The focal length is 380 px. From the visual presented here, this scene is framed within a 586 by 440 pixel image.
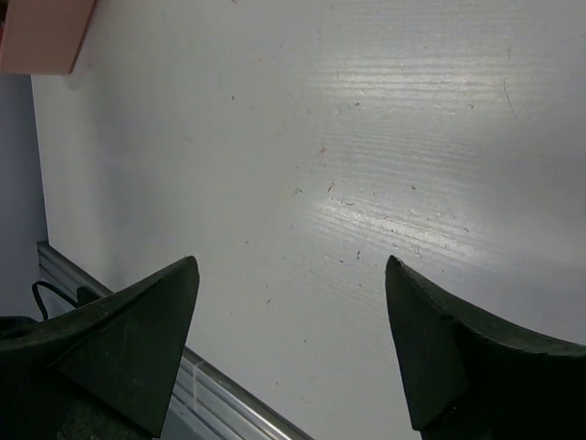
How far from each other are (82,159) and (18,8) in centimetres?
20.0

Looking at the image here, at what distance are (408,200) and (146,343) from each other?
0.595 feet

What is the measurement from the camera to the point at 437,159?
8.71 inches

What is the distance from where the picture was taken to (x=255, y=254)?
339mm

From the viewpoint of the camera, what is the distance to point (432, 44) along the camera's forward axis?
0.212 metres

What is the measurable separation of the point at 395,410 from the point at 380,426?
2.3 centimetres

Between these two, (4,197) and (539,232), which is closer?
(539,232)

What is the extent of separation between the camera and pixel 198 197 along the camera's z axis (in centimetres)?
38.2

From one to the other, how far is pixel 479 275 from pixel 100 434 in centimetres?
20.2

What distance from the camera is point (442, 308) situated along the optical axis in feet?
0.303

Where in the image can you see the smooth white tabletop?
[373, 106]

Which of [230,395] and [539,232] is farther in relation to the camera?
[230,395]

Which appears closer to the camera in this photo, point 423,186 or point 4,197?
point 423,186

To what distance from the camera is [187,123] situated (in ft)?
1.227

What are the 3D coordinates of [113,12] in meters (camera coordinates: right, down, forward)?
(-0.202, -0.234, 0.428)

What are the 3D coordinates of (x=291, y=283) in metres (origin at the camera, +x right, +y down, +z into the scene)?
(-0.001, 0.053, 0.317)

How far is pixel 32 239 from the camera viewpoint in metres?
0.725

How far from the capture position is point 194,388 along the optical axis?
44.5 cm
